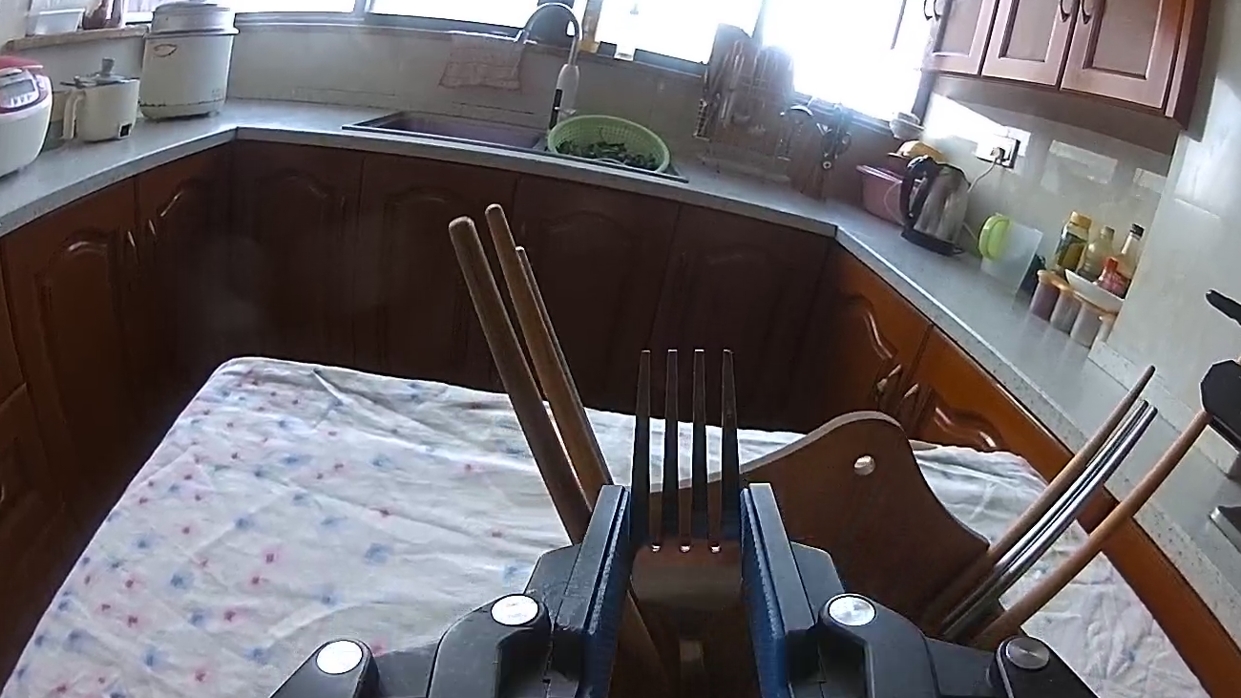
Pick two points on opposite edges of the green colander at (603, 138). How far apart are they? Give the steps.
True size ≈ 30.7 cm
Endpoints: (551, 129), (669, 151)
Apparent size = √((669 - 551)² + (151 - 129)²) = 120 px
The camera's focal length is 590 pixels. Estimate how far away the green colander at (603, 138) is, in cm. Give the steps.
Depth = focal length · true size / apparent size = 590 · 30.7 / 120 = 150.9 cm
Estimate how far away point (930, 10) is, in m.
1.383
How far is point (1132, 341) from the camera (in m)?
0.783
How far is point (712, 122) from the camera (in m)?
1.514
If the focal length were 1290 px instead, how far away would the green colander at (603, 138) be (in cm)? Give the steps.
Depth = focal length · true size / apparent size = 1290 · 30.7 / 120 = 330.0 cm
